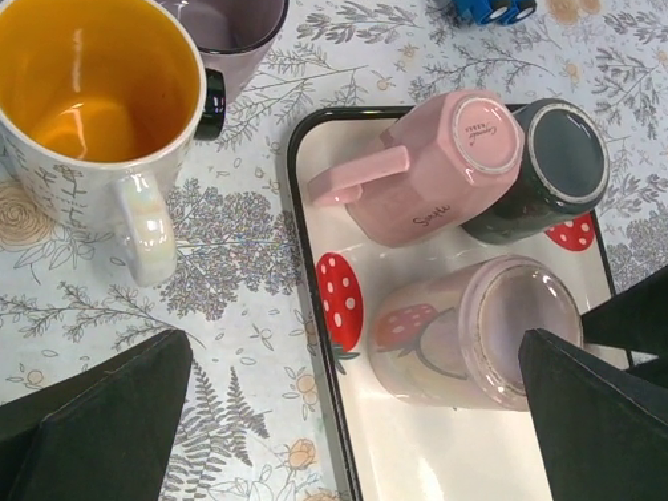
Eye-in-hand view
Need the camera-distance difference: the spot at pixel (345, 186) minus the spot at pixel (130, 405).
9.1 in

Does the spot at pixel (271, 424) lie beyond 6 in of the camera?
Yes

Estimate the distance between the camera and the spot at pixel (295, 253).
15.3 in

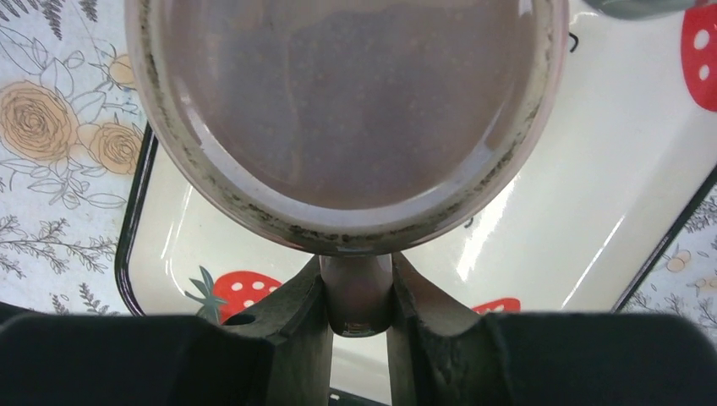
Need the camera-distance difference: the spot at pixel (667, 215) minus the spot at pixel (299, 93).
4.9 in

Does the spot at pixel (477, 34) lie beyond 1.6 in of the camera?
Yes

Estimate the distance between the camera and the spot at pixel (154, 189).
7.2 in

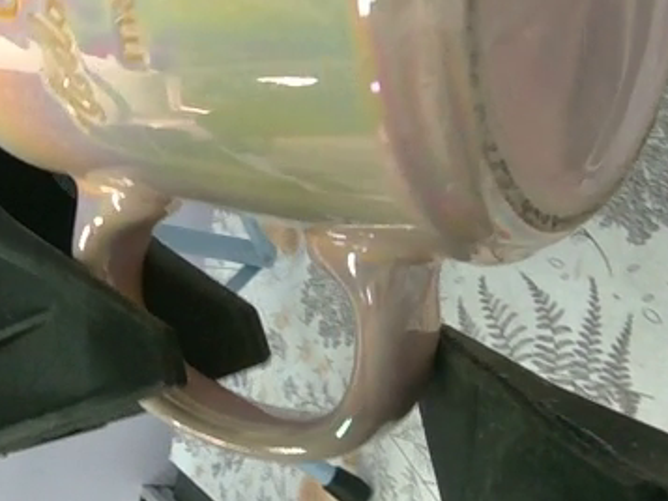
Does the spot at pixel (526, 146) lie beyond 6 in of the camera?
No

Estimate the distance between the camera and the spot at pixel (526, 453).
4.1 in

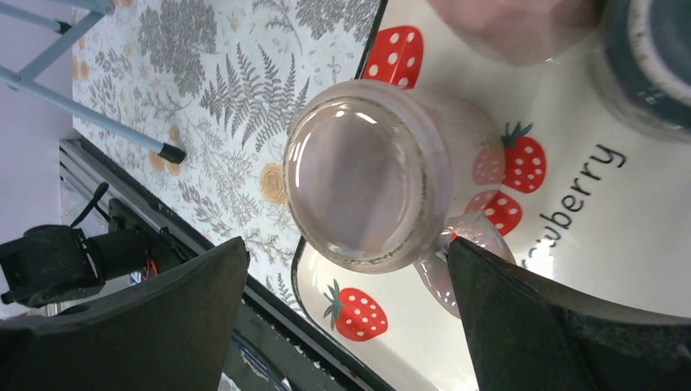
Does the spot at pixel (407, 248) lie beyond 7.8 in of the camera?
No

Estimate the distance between the camera and the spot at pixel (612, 317).
2.5 in

